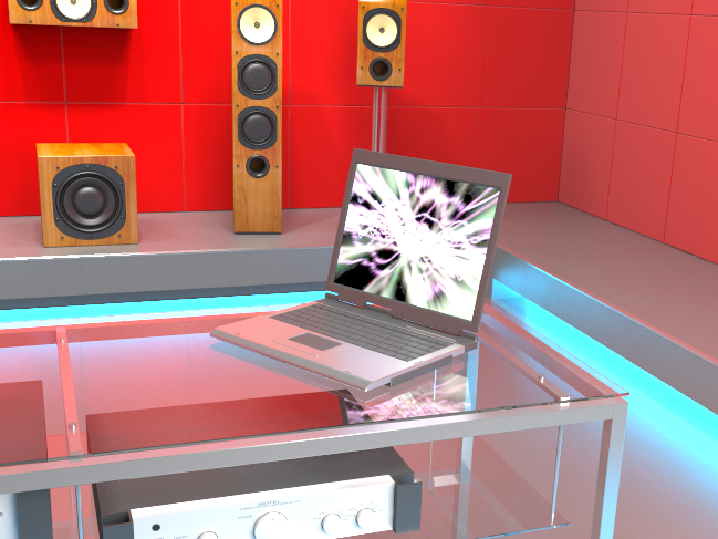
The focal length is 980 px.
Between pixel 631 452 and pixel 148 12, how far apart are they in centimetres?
290

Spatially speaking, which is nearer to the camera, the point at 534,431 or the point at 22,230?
the point at 534,431

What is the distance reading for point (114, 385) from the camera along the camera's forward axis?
141 centimetres

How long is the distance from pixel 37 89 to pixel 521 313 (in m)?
2.30

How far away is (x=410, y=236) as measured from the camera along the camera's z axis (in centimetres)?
168

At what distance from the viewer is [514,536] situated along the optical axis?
7.71 feet

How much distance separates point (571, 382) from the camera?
146 centimetres

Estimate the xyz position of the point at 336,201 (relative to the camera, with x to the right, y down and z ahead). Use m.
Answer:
(-0.11, -0.34, 4.94)

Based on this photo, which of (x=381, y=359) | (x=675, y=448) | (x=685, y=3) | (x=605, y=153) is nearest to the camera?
(x=381, y=359)

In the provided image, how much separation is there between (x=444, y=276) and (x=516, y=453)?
133 centimetres

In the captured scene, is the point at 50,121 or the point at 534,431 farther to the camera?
the point at 50,121

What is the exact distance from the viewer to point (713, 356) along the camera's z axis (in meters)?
2.91

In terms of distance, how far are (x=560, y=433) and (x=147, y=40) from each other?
3.52 metres

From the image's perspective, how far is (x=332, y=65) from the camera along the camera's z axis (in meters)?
4.76

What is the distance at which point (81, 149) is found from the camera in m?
4.07

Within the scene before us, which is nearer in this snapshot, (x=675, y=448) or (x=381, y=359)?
(x=381, y=359)

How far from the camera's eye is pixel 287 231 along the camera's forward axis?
14.4 ft

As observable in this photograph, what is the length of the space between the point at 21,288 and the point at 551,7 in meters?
2.93

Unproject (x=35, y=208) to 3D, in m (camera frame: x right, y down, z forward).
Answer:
(-1.44, -0.27, 4.52)

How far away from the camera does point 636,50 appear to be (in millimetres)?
4549

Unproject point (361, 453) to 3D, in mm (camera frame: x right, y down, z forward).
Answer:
(3, 278, 1480)

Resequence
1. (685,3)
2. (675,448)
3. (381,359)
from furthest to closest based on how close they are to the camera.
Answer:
(685,3)
(675,448)
(381,359)

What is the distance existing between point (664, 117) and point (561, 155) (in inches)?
37.1
